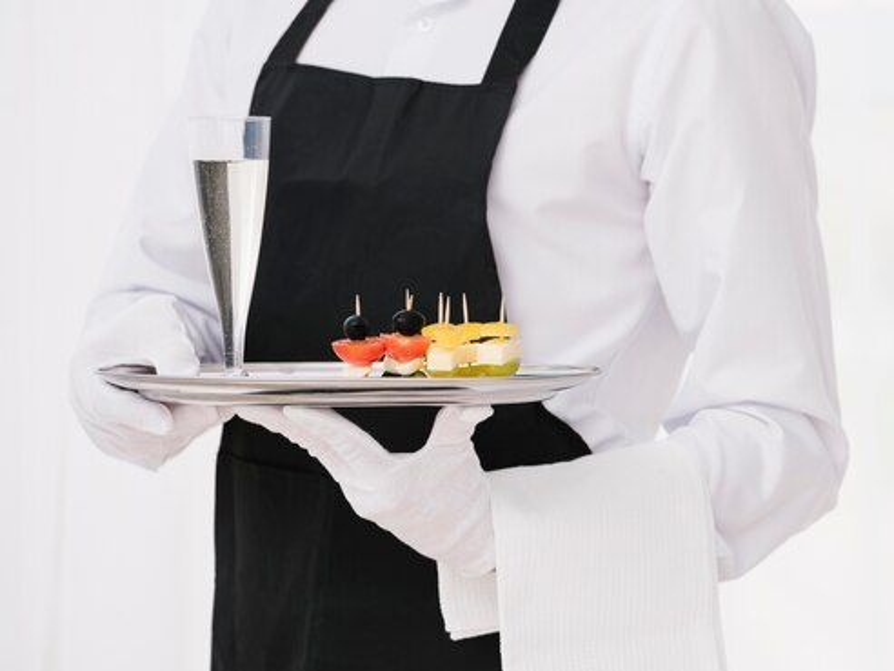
Q: Check the length of the champagne flute at 231,215. [m] A rough figure will do.
A: At its longest, the champagne flute at 231,215 measures roughly 0.2 metres.
Q: I need the width of the white glove at 404,482. [m] A rough figure will do.
A: The true width of the white glove at 404,482 is 0.1 metres.
Q: Estimate the physical length of the silver serving tray at 342,388 from the picture. [m] A rough figure will do.
A: Measured end to end, the silver serving tray at 342,388 is approximately 0.4 metres.
